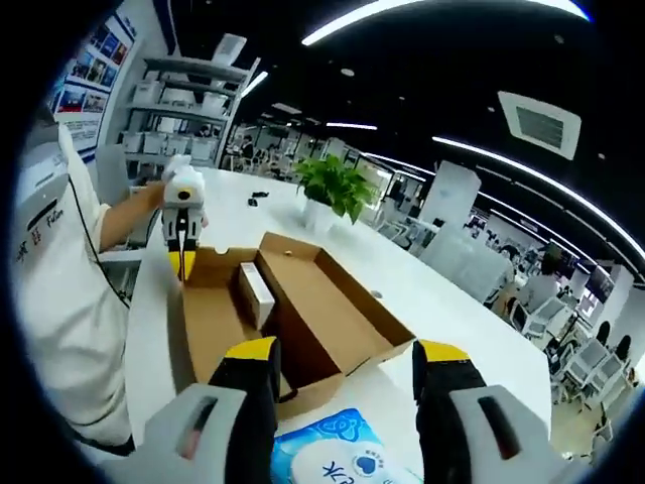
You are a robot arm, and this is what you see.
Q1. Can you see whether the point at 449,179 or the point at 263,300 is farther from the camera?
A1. The point at 449,179

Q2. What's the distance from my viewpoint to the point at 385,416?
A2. 24.1 cm

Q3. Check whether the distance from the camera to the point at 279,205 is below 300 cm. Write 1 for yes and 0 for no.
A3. 1

